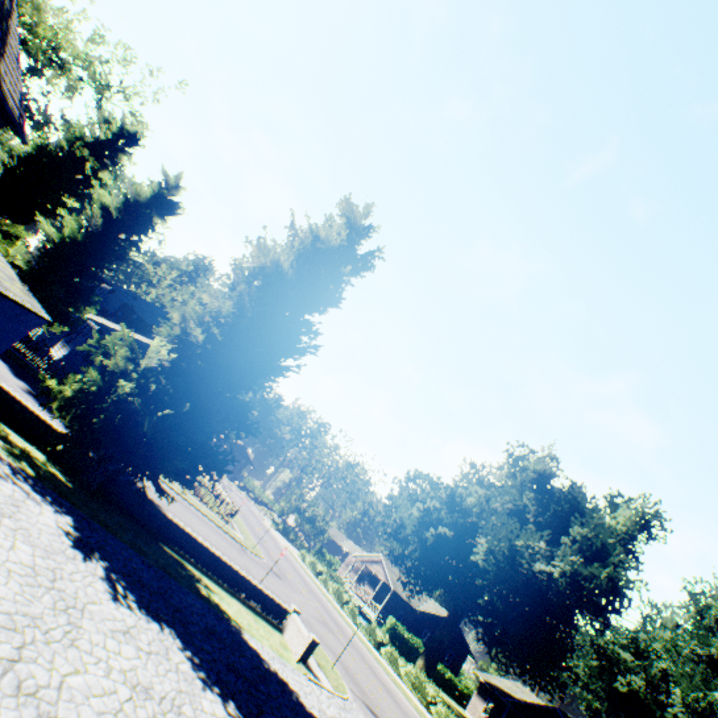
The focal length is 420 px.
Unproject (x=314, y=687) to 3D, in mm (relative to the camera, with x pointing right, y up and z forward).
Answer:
(-1558, -11821, 16000)

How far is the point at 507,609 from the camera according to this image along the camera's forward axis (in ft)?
121

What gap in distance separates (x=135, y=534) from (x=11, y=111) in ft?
44.8

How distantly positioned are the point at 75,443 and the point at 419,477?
1360 inches

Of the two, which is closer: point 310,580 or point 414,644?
point 310,580

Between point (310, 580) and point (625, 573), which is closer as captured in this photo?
point (625, 573)

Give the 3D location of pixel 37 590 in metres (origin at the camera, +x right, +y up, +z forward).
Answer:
(-6.06, -4.36, 8.61)

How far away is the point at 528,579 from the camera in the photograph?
98.6 ft

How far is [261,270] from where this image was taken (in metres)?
18.2

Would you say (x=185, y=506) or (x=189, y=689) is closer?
(x=189, y=689)

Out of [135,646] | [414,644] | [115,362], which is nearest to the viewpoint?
[135,646]

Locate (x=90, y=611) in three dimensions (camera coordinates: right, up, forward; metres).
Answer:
(-5.52, -5.20, 9.35)

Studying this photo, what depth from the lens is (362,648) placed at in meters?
31.7

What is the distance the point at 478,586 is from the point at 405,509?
903 centimetres

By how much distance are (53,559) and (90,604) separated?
1387 mm

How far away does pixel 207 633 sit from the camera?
42.6 ft

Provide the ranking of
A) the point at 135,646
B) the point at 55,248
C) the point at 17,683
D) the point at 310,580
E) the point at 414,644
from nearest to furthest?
the point at 17,683 < the point at 135,646 < the point at 55,248 < the point at 310,580 < the point at 414,644

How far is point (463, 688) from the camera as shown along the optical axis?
162 ft

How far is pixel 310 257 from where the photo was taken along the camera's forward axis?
1873 cm

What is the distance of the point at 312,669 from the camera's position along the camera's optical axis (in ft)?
56.8

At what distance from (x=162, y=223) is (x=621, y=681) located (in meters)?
61.8

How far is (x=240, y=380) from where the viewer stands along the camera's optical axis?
16882 mm

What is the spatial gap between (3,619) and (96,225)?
1151 inches
